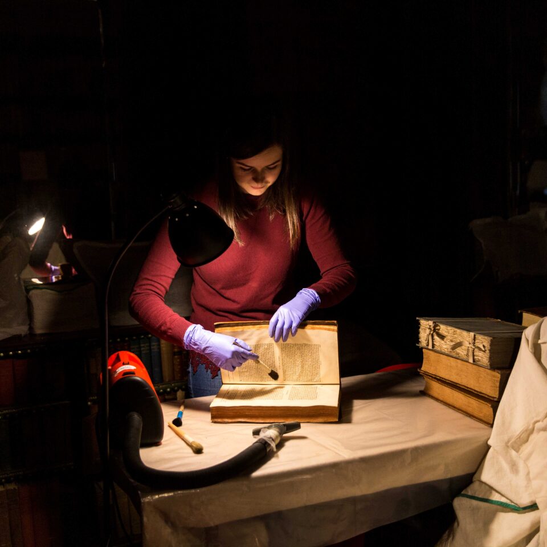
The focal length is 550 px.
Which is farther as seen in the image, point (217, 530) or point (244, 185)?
point (244, 185)

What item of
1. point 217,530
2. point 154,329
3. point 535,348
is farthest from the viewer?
point 154,329

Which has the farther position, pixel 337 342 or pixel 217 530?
pixel 337 342

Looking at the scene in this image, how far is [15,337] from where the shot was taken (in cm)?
253

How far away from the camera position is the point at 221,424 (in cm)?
145

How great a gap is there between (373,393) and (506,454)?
0.44m

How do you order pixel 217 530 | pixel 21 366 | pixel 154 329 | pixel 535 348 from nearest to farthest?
pixel 217 530
pixel 535 348
pixel 154 329
pixel 21 366

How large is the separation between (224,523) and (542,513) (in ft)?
2.30

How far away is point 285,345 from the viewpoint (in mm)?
1575

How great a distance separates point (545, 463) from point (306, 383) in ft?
2.04

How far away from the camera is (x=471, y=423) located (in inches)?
56.1

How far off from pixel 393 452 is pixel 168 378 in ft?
5.74

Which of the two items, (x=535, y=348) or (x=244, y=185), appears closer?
(x=535, y=348)

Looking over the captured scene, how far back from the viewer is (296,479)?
1.18 m

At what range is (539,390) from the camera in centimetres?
133

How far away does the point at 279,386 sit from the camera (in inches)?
61.9

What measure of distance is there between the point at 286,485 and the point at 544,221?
2.25m

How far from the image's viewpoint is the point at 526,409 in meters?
1.34

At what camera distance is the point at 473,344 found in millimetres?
1466

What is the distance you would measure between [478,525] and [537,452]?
0.73 ft

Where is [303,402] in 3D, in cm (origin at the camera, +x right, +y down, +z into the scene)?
(8, 33, 144)

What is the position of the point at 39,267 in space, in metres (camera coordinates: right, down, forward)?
(-1.19, -0.03, 2.82)

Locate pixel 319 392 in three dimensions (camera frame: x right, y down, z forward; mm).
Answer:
(125, 325, 1514)
